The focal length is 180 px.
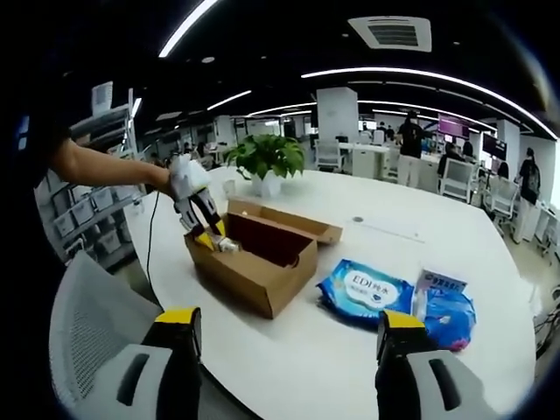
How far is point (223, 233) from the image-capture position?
39.4cm

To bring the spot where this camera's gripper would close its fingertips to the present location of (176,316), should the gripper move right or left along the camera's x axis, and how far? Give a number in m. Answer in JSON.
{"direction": "left", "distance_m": 0.075}

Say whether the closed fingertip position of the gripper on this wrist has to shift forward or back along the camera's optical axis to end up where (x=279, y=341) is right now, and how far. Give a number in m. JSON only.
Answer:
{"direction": "forward", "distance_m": 0.136}

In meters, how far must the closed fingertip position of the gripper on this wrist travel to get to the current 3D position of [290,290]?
0.20

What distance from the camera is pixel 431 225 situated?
1.768 feet

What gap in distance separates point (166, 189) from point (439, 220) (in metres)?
0.89

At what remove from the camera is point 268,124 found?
17.882ft

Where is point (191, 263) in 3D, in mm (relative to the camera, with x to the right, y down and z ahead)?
(-269, 108, 456)

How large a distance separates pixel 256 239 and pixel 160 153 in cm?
630.5

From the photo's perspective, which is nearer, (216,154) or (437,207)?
(437,207)

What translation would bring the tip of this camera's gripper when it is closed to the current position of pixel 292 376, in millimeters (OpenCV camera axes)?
(-5, 169, 78)

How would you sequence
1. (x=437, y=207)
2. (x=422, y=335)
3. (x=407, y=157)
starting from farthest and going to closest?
(x=407, y=157) → (x=437, y=207) → (x=422, y=335)

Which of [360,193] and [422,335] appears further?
[360,193]

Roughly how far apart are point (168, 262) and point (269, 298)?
1.241 feet

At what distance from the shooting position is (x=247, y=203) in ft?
1.91

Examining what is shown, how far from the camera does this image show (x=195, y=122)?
4.95 metres

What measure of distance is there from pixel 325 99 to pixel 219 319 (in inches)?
235.84

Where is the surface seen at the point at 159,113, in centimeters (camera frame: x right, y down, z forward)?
(-392.9, -341.1, 386.5)

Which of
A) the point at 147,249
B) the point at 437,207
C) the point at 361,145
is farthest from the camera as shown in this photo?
the point at 361,145

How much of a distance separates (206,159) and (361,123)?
197.52 inches

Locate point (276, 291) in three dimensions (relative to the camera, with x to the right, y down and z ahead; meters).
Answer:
(-0.018, 0.108, 0.286)

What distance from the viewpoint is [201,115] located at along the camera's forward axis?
16.219ft

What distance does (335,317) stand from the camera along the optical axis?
0.30m

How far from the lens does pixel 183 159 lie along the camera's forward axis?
271mm

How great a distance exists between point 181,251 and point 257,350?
1.328 feet

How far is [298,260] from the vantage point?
1.060 feet

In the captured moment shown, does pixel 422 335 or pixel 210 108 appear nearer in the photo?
pixel 422 335
